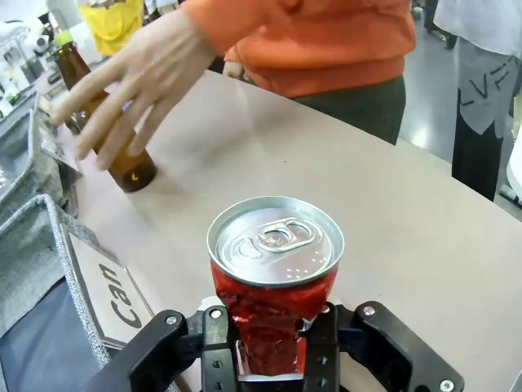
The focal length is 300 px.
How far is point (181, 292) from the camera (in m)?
0.240
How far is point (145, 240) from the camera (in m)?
0.288
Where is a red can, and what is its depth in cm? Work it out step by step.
Pixel: (276, 248)
Opposite edges: (217, 295), (334, 275)
Apparent size = √((334 − 217)² + (295 − 275)²) = 119 px
Physical size ≈ 4.8 cm
Distance from the camera = focal length × physical size / apparent size = 300 × 4.8 / 119 = 12.1 cm
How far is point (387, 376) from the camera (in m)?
0.091
